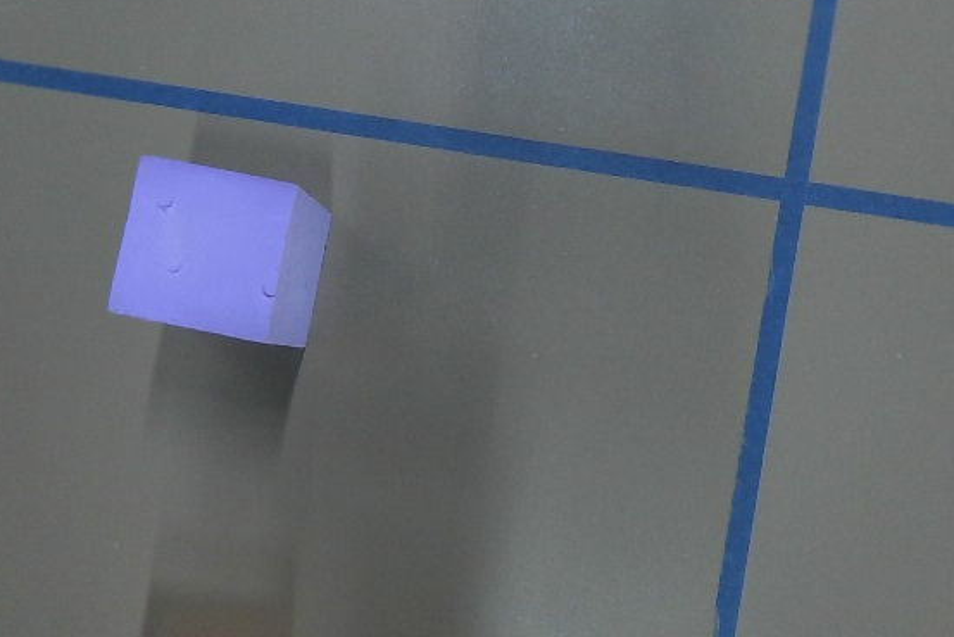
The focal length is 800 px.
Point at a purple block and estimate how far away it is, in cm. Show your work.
Position in the image: (221, 251)
Edges: (125, 232), (317, 271)
Apparent size = √((317 - 125)² + (271 - 232)²) = 196 px
True size ≈ 7.6 cm
Distance = focal length × true size / apparent size = 800 × 7.6 / 196 = 31.0 cm
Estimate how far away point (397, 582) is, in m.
0.343
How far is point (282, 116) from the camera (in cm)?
35.5
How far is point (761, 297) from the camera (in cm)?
34.0
